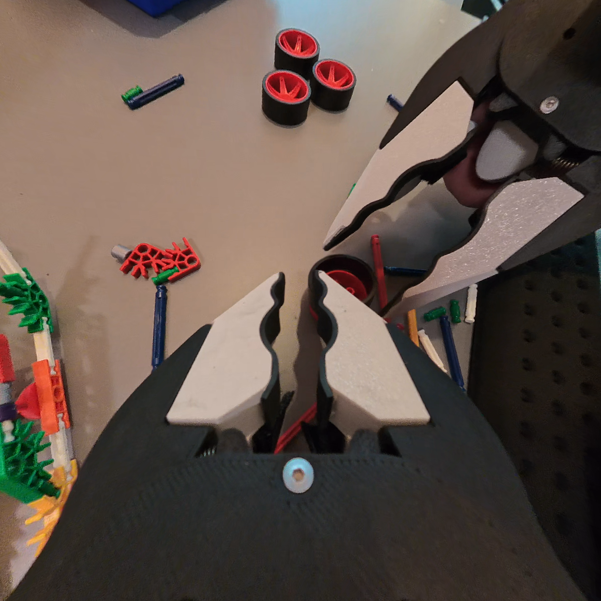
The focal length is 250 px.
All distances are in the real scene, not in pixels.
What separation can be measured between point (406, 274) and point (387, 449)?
0.541 feet

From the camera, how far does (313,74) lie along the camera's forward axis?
0.23m

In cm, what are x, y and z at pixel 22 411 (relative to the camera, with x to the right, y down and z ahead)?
(-13.7, 5.5, 12.4)

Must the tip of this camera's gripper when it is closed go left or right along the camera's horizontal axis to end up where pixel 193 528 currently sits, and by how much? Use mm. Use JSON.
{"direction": "left", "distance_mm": 18}

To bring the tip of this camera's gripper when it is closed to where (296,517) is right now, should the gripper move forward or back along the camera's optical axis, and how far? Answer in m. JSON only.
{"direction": "back", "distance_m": 0.108}

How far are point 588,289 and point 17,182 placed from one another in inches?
17.10

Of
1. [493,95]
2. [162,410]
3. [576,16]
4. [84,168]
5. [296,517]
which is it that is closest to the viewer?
[296,517]

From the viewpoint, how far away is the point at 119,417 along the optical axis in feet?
0.21

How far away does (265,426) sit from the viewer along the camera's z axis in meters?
0.15

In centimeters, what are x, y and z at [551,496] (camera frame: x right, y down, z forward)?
(14.9, 11.7, 15.0)

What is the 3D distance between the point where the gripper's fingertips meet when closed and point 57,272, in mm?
154

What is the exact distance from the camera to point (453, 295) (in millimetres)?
206

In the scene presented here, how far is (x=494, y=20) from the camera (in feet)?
0.35

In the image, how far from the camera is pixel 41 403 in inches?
4.99

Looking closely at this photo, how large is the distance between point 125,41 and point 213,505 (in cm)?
35.8

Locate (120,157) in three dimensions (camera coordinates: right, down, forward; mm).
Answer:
(-138, -109, 192)

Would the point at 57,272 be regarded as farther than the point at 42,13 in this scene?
No

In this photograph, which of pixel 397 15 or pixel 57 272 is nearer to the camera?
pixel 57 272

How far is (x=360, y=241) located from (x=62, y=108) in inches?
10.04

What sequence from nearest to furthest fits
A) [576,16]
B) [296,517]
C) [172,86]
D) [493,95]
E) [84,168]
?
1. [296,517]
2. [576,16]
3. [493,95]
4. [84,168]
5. [172,86]

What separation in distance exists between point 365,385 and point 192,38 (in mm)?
349

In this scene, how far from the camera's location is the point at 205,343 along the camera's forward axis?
86 millimetres

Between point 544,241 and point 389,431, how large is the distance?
11.7cm

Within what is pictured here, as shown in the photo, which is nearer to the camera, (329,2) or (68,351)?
(68,351)

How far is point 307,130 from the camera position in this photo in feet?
0.77

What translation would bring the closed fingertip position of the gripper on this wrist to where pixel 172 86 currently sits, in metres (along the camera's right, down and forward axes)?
(-0.111, -0.170, 0.067)

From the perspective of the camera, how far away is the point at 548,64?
3.94 inches
